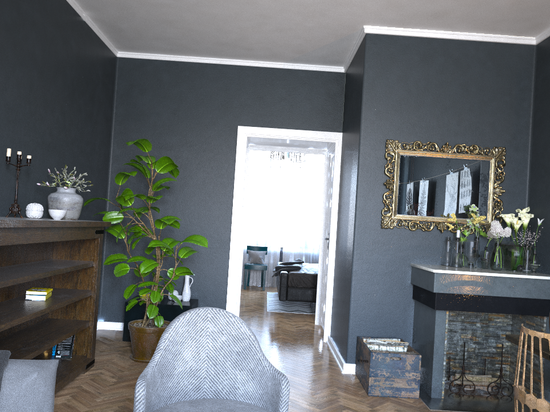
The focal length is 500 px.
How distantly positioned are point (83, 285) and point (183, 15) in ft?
8.03

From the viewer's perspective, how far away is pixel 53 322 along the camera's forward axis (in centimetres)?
389

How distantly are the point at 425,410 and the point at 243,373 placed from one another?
1795mm

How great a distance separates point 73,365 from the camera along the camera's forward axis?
374 cm

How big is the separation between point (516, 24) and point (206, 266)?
3698mm

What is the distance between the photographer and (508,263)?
161 inches

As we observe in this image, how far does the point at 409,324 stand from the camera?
4.33m

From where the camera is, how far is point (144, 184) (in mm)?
5481

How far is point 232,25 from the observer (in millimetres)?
4592

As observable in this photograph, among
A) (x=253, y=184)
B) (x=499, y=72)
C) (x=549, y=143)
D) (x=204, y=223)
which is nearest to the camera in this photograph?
(x=549, y=143)

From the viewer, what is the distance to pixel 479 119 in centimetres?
441

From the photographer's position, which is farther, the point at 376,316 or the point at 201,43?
the point at 201,43

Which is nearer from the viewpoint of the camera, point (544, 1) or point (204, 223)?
point (544, 1)

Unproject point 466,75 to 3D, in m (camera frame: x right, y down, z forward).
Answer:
(1.67, -1.14, 4.42)

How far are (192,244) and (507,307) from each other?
3155mm

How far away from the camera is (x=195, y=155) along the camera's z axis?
5.50 meters

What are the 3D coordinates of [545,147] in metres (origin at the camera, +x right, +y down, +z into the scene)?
(2.24, -0.49, 4.17)

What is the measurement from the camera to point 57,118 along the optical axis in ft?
13.5

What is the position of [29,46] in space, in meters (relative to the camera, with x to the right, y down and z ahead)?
(-1.72, -1.12, 3.57)

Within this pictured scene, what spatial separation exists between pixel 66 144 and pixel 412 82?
3.02 m

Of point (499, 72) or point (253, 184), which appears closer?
point (499, 72)

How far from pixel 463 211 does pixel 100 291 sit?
12.4ft

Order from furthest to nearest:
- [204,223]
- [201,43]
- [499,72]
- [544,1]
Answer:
[204,223]
[201,43]
[499,72]
[544,1]
